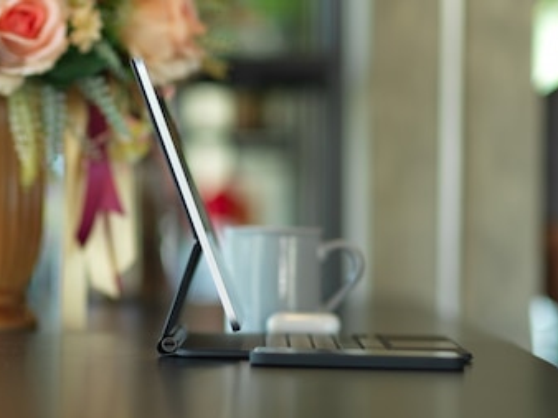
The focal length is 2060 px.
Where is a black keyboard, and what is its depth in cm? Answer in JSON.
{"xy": [362, 352], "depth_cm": 152.6}
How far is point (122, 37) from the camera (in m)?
1.865
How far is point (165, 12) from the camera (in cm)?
188.8
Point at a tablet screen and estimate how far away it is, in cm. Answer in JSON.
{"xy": [185, 190], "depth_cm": 154.6}
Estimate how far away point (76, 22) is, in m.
1.819
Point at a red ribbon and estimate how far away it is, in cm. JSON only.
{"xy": [98, 179], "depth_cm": 194.7}
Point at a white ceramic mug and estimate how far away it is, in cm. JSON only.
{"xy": [283, 271], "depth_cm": 192.1}
